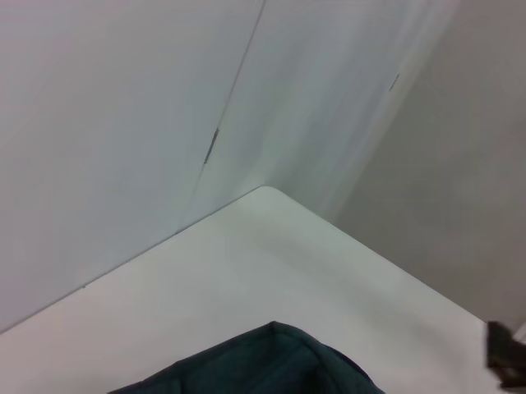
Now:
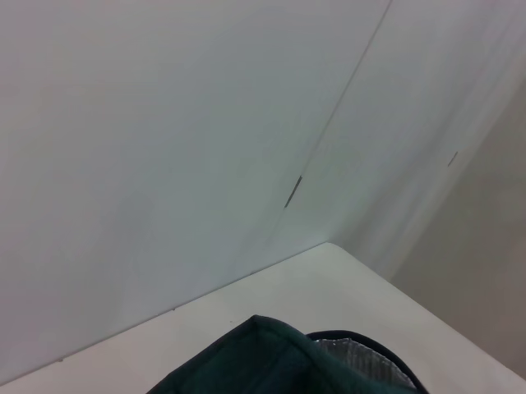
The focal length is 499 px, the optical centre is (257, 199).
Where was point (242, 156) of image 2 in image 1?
[136, 120]
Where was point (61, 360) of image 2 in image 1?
out of view
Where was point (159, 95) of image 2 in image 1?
out of view
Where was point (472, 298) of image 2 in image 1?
[420, 216]
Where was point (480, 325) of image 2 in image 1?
[427, 241]
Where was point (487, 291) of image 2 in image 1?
[434, 208]
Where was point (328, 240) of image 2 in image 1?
[263, 183]
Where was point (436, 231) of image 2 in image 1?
[383, 153]
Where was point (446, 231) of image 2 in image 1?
[393, 153]
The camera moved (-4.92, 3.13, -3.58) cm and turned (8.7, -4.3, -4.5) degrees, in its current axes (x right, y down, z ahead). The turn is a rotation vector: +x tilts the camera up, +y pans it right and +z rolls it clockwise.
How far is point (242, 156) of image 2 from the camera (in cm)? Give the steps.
Match in image 1: (136, 120)
Lens distortion: small
With the camera's turn undone = (136, 120) rotated by (-8.7, 4.3, 4.5) degrees = (180, 189)
Parallax in x = 180 − 242 = -62 px
Pixels from centre = 180 − 257 = -77 px
Depth = (focal length × move right − pixels from centre × move ahead) ÷ parallax = (499 × (-4.92) − (-77) × (-3.58)) ÷ (-62) = (-2455.08 − 275.66) ÷ (-62) = -2730.74 ÷ (-62) = 44.0 cm
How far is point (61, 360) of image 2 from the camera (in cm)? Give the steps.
Match in image 1: out of view, so can't triangulate
Estimated depth ≈ 41.4 cm
